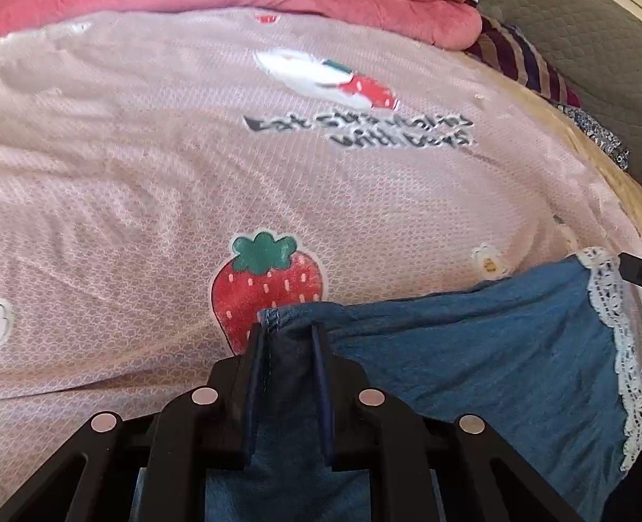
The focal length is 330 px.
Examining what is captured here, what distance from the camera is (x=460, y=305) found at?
0.480 feet

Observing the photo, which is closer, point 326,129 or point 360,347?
point 360,347

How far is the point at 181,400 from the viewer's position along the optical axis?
0.227ft

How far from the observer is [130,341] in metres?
0.123

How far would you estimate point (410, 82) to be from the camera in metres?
0.369

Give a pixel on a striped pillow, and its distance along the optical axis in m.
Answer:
(522, 59), 0.768 m

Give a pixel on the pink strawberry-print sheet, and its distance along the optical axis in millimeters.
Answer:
[179, 171], 185 millimeters

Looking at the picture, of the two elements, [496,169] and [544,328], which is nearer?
[544,328]

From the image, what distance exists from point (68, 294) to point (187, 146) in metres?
0.126

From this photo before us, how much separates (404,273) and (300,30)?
0.417 metres

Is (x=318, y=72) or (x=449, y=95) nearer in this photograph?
(x=318, y=72)

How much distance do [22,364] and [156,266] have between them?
0.282 feet

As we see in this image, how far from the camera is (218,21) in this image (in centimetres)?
36.2

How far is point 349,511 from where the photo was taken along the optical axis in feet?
0.280

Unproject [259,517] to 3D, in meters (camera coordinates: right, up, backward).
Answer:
(-0.016, -0.080, -0.078)

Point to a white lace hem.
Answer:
(607,289)

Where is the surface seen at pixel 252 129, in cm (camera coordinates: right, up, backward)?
(-5.0, 9.9, -22.9)

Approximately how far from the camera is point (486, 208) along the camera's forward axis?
0.802ft

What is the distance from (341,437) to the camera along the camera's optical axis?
67 mm

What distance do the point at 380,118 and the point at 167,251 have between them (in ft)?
0.757

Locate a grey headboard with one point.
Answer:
(579,22)
